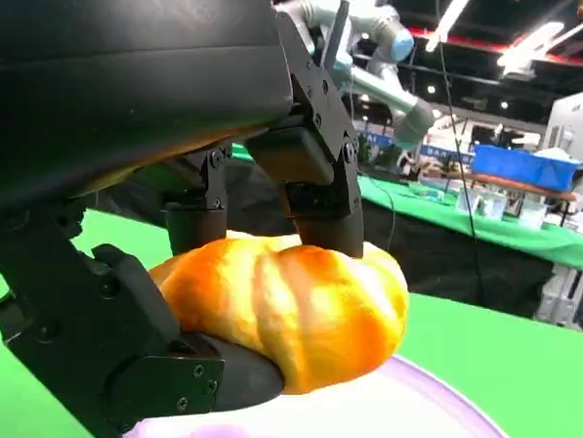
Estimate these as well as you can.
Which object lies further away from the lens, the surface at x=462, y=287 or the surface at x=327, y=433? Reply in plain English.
The more distant is the surface at x=462, y=287.
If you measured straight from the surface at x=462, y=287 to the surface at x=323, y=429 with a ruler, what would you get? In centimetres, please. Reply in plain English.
About 78.6 cm.
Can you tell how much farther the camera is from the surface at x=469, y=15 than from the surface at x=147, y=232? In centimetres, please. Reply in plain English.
The gap is 443.6 cm.
